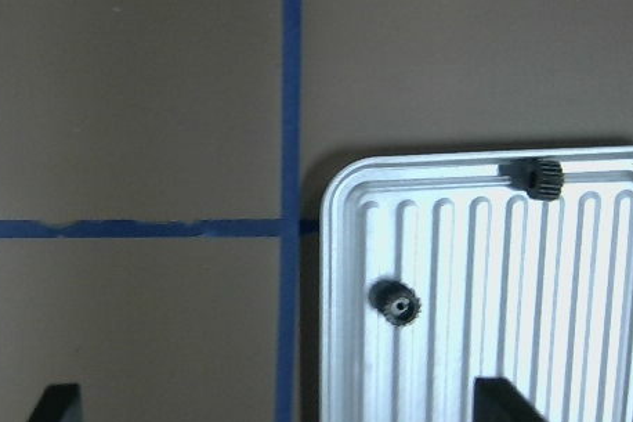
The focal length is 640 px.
the ribbed metal tray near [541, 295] lateral side relative to the gripper = right
camera range to the ribbed metal tray = 35.8 cm
